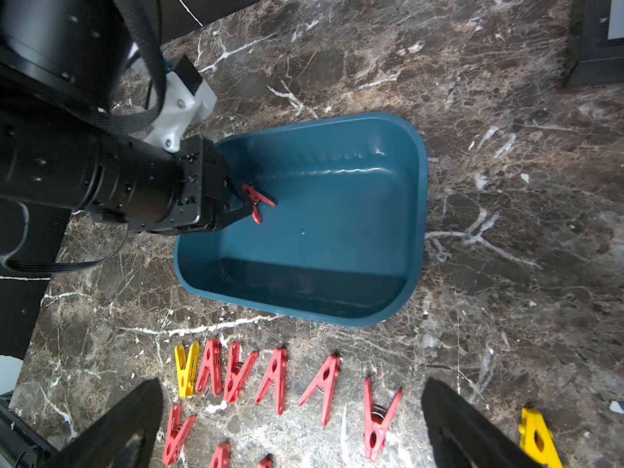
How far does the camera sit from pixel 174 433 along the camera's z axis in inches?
11.21

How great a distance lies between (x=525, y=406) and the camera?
0.20m

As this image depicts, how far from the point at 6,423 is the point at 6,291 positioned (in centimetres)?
22.4

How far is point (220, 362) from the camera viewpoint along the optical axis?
294mm

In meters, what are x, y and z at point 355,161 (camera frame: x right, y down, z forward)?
(0.044, -0.070, 0.283)

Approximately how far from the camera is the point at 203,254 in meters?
0.30

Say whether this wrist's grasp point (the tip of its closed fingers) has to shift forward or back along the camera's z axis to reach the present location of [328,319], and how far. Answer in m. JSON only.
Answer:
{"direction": "forward", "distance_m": 0.101}

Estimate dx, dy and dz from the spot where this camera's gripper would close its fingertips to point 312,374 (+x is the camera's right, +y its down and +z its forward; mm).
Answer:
(7, 75, 161)

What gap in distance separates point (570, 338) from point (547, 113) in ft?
0.56

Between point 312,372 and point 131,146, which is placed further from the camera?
point 312,372

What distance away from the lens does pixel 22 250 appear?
19.23 inches

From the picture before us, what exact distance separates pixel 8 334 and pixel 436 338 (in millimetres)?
757

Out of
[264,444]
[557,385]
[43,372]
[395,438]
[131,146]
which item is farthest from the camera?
[43,372]

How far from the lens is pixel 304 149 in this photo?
28.2cm

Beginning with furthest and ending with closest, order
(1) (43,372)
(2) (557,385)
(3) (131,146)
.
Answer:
(1) (43,372)
(2) (557,385)
(3) (131,146)

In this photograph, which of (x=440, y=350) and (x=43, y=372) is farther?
(x=43, y=372)

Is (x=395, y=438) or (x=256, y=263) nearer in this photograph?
(x=395, y=438)

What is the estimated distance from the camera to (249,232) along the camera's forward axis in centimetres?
32.3

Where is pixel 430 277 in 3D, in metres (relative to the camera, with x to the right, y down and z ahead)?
(0.103, 0.036, 0.241)

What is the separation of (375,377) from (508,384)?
3.75 inches

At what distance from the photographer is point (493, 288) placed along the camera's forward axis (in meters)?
0.22

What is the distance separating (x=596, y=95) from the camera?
234mm

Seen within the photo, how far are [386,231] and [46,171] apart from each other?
252 millimetres

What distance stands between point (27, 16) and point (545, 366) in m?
0.35

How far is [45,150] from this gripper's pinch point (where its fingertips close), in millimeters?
165

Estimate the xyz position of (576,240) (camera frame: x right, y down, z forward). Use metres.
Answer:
(0.196, 0.004, 0.214)

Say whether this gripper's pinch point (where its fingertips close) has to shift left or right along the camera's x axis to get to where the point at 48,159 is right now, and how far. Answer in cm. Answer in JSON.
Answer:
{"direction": "left", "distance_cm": 13.1}
